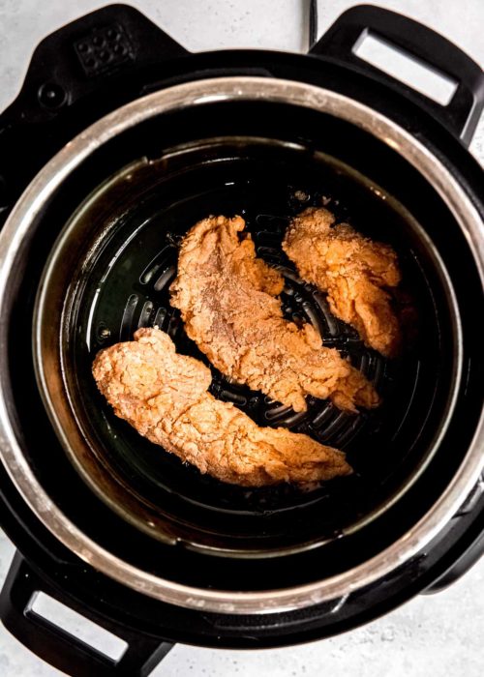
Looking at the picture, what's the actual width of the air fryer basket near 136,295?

22.0 centimeters

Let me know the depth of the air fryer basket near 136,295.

52.2 centimeters

